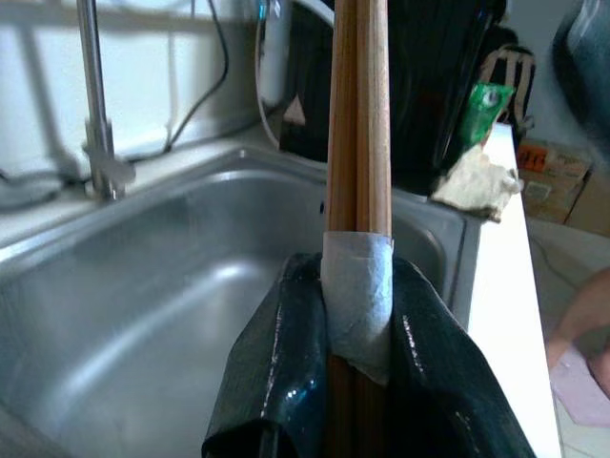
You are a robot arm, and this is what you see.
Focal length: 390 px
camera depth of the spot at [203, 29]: 58.2 centimetres.
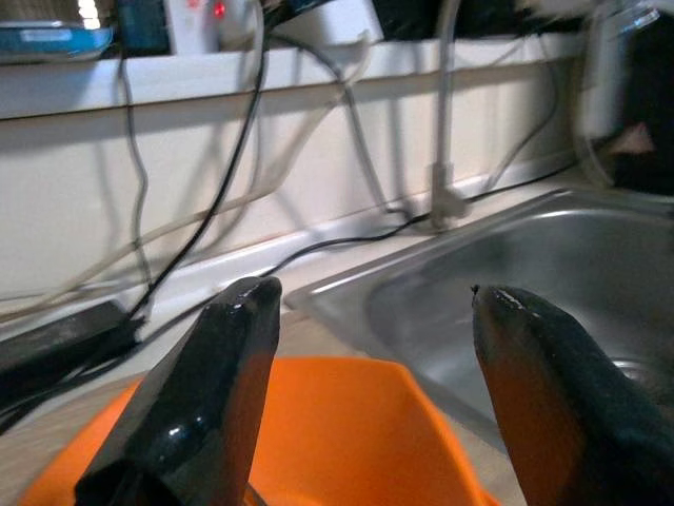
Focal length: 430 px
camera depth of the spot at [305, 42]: 41.3 centimetres.
